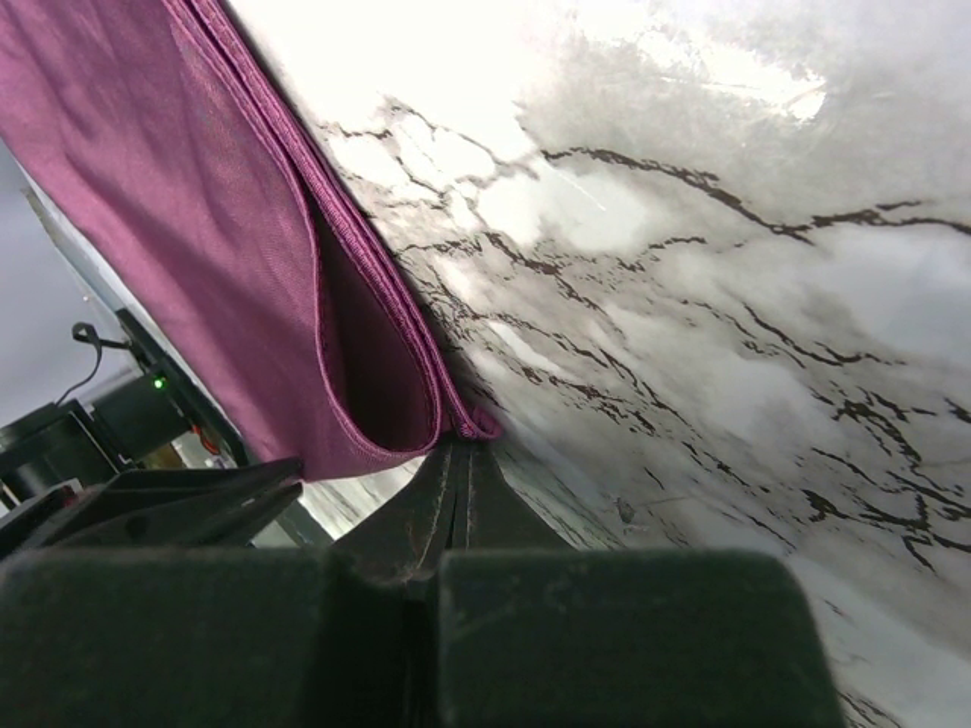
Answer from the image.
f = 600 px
- Which way should the end effector shift to line up with the cloth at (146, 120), left or right?
- left
